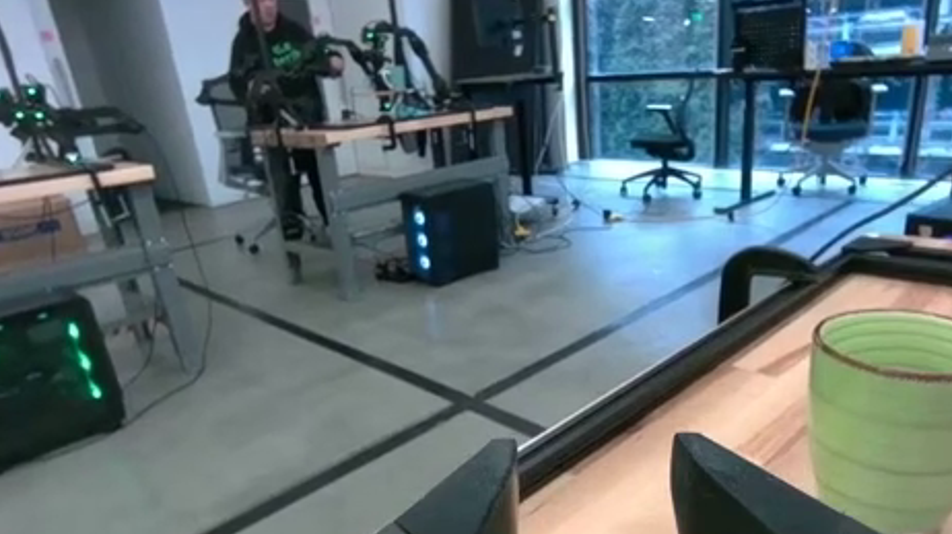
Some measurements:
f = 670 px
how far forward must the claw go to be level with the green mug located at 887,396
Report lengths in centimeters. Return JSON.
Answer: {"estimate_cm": 18.4}
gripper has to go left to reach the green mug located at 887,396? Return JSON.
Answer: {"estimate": false}
